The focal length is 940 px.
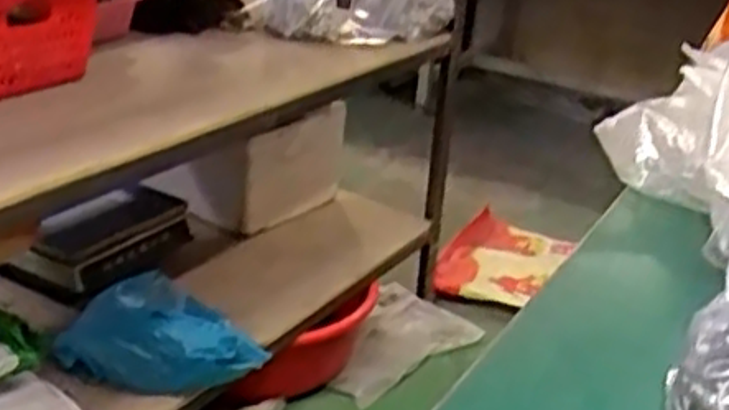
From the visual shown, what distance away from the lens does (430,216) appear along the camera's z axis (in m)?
1.942

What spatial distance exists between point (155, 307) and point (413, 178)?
1492 millimetres

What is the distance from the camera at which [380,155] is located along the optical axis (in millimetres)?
2829

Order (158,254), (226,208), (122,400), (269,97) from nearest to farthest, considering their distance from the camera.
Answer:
(122,400) → (269,97) → (158,254) → (226,208)

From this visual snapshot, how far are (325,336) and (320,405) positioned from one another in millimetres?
130

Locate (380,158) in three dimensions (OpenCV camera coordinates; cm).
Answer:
(4.9, -13.8, 283.3)

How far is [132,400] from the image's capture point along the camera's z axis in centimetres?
124.9

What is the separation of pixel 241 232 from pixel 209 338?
1.620 feet

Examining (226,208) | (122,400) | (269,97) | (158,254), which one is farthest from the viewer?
(226,208)

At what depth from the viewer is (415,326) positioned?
1.856m

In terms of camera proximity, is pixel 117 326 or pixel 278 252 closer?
pixel 117 326

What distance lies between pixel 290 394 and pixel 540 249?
2.609 feet

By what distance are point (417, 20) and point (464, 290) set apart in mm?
589

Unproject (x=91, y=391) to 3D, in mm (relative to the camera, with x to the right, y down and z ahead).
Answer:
(-370, 252, 1259)

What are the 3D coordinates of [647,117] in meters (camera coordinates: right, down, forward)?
(0.212, -0.065, 0.716)

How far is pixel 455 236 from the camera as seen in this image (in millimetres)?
2307

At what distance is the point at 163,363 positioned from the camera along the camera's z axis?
4.131 feet

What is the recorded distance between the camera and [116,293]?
1316 millimetres

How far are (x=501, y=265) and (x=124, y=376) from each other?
1074 millimetres

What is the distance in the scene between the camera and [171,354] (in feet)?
4.113

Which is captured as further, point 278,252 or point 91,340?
point 278,252

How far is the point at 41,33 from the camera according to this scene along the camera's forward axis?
4.309 feet

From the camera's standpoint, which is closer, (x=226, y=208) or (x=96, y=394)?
(x=96, y=394)
